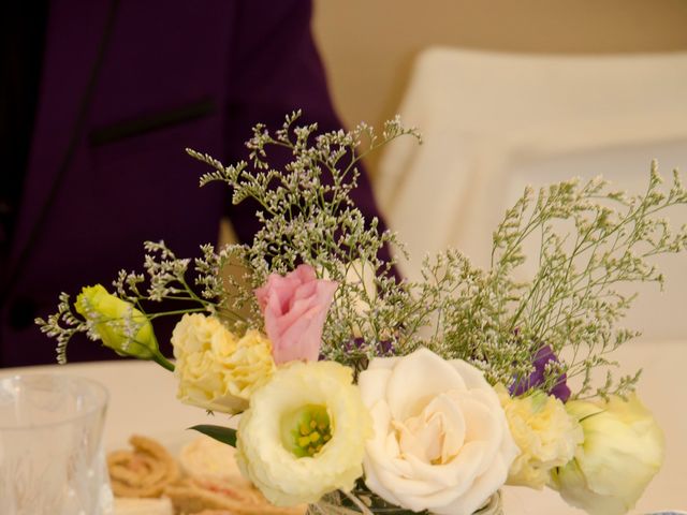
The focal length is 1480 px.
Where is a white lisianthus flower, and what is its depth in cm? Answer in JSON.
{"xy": [304, 433], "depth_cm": 71.4}
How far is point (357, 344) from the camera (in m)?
0.785
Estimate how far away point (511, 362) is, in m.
0.762
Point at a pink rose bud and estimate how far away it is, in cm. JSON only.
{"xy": [295, 312], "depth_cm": 71.0}
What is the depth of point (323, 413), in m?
0.718
